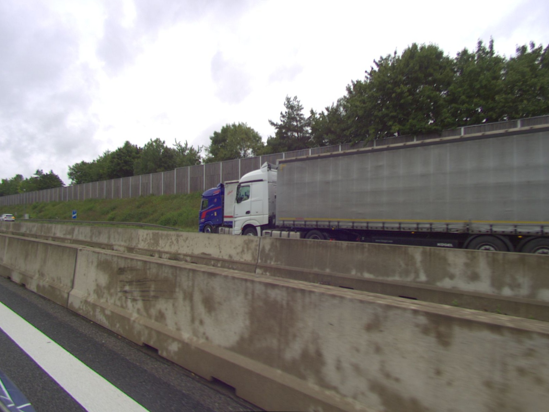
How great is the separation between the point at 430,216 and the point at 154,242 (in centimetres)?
895

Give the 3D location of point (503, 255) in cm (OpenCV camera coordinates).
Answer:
(336, 71, 509)

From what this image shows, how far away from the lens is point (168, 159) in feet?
214

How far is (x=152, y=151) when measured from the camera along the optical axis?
212 ft

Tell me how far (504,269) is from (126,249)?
11352 mm

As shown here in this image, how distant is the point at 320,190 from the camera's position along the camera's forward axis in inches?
537

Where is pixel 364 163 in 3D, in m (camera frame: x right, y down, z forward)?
(3.27, -1.51, 12.51)

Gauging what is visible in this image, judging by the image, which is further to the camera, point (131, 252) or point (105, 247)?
point (105, 247)

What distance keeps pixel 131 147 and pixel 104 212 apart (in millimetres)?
18376

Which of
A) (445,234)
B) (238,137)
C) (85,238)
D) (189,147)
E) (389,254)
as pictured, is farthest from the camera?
(189,147)

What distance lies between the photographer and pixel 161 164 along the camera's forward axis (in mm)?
63861

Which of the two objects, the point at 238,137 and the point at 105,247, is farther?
the point at 238,137

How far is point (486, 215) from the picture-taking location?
10.1 m

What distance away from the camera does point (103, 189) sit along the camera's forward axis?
77.1 metres

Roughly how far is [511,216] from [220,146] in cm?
4899

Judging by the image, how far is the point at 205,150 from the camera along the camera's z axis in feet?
194

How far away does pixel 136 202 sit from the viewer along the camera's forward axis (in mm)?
61266

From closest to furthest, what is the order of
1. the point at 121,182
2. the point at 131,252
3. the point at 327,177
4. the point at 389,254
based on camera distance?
1. the point at 389,254
2. the point at 131,252
3. the point at 327,177
4. the point at 121,182

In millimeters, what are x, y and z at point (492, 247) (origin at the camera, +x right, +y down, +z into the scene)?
(3256, 602, 5183)

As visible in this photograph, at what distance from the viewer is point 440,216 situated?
10792 mm

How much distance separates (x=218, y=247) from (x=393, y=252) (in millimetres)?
4727

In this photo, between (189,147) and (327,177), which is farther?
(189,147)

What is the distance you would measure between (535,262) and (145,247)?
10.4 meters
